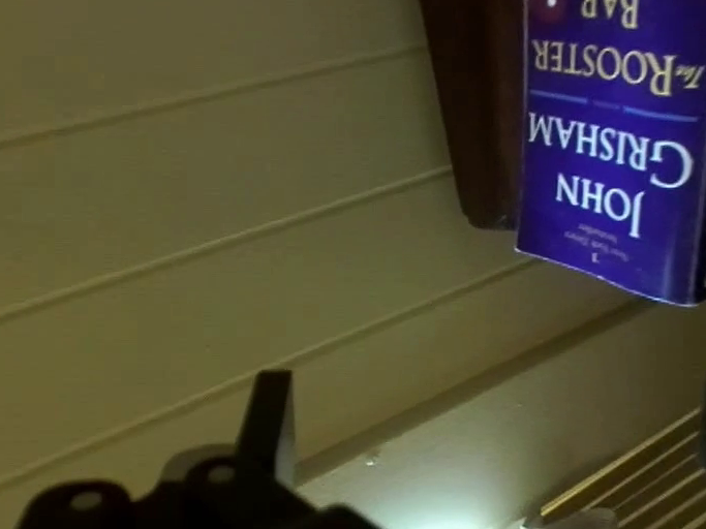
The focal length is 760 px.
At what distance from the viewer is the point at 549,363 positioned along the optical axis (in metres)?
0.60

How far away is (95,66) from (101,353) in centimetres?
16.3

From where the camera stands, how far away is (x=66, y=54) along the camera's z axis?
0.41 metres

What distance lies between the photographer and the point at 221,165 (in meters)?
0.47

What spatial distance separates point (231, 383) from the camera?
1.604 feet

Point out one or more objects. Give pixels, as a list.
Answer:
- book (611, 130)

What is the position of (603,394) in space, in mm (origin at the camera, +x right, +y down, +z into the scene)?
(213, 111, 639)

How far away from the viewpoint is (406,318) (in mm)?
546

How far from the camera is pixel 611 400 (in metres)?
0.65

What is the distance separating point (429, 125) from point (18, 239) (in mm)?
276

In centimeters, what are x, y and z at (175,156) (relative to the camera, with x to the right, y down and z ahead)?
(-10.4, -6.3, 45.0)

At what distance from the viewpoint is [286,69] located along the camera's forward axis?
47.6 centimetres

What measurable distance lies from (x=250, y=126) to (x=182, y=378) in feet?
0.53

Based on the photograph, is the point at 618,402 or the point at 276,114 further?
the point at 618,402

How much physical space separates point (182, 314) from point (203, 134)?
110 millimetres

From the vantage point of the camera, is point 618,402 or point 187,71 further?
point 618,402

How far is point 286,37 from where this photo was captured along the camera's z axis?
473mm
